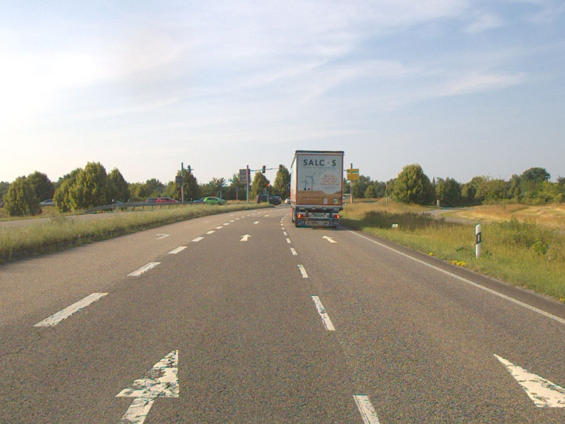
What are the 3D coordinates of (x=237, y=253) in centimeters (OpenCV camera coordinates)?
(-126, 110, 2030)

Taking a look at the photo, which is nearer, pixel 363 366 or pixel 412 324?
pixel 363 366

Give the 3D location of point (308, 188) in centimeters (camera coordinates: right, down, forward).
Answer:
(136, -118, 3846)

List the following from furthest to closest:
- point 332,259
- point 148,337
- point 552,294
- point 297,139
point 297,139 → point 332,259 → point 552,294 → point 148,337

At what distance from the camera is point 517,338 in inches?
325

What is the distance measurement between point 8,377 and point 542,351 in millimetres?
5246

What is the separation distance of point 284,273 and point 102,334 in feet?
23.8

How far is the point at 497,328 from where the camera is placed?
29.0 ft

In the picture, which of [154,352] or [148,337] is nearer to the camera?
[154,352]

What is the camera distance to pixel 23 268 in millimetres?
15657

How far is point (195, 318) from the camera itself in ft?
30.4

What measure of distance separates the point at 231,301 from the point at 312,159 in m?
28.0

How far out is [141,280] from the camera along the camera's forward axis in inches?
530

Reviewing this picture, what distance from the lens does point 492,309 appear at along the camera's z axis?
34.4 ft

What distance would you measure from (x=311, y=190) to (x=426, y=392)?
3266 cm

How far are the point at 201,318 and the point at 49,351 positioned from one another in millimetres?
2429

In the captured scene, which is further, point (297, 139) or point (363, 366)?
point (297, 139)

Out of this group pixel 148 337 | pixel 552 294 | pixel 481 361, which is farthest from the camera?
pixel 552 294

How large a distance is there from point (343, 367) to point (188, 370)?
142 cm

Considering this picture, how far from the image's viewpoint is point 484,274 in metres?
15.6

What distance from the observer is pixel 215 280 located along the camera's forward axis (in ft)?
44.7

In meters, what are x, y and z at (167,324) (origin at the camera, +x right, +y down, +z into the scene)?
(-1.40, 1.31, 8.82)

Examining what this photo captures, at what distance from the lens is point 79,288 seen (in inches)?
481
